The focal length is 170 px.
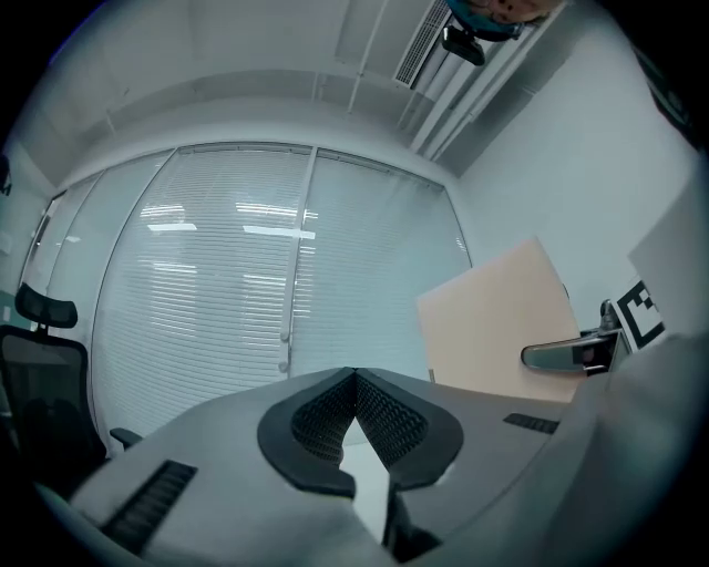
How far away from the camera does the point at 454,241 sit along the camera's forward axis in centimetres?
107.5

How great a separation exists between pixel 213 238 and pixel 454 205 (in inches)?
66.89

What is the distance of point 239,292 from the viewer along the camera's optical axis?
0.607 m

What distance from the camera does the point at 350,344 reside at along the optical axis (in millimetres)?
661

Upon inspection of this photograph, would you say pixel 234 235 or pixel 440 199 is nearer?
pixel 234 235

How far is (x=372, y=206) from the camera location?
3.149ft

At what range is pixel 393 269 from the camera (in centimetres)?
84.3

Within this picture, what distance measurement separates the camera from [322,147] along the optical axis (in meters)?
1.031

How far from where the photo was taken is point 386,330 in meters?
0.722

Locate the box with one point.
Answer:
[499,321]

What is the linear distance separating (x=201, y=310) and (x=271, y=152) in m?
1.109

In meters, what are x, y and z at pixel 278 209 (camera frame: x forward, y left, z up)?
(0.780, 0.398, 0.383)

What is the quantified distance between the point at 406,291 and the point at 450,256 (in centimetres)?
47.2

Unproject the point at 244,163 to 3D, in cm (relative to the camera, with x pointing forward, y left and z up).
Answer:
(83.7, 73.1, 79.3)

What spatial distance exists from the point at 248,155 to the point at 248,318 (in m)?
1.108

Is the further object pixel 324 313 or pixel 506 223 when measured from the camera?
pixel 506 223

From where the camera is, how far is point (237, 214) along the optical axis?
2.347ft

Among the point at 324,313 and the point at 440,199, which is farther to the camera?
the point at 440,199
